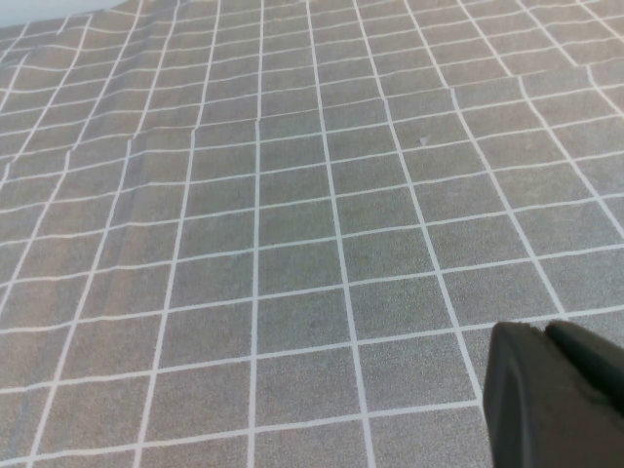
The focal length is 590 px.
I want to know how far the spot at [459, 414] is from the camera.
~249 mm
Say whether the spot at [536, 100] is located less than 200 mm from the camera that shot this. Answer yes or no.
No
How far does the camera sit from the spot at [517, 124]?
~407 mm
